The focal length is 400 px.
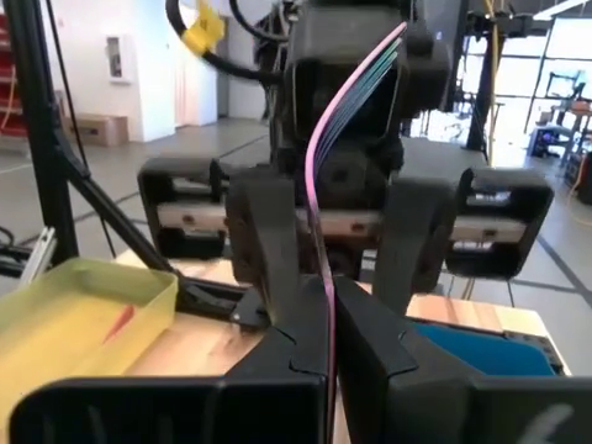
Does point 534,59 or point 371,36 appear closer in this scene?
point 371,36

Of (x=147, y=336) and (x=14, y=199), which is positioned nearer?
(x=147, y=336)

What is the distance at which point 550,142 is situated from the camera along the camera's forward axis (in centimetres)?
520.3

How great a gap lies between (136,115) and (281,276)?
574.0 cm

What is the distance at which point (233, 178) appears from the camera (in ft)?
0.566

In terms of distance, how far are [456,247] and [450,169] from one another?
910mm

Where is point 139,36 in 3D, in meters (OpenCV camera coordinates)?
(-1.975, -2.351, 5.047)

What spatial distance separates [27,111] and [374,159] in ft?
1.829

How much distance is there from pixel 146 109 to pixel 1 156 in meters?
1.742

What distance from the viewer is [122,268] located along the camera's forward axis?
24.02 inches

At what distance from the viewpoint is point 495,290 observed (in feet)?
7.850

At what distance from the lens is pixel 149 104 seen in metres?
5.349

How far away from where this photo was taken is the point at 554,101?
16.271ft

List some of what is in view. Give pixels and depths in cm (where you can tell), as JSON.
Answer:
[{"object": "slim shaft", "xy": [331, 290], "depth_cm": 9.7}, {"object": "iridescent fork", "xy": [315, 156]}]

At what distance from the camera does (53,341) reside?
0.532 meters

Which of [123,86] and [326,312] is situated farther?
[123,86]

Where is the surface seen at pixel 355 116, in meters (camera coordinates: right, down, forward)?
(0.027, -0.047, 0.180)

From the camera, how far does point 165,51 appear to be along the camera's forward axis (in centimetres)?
545.2
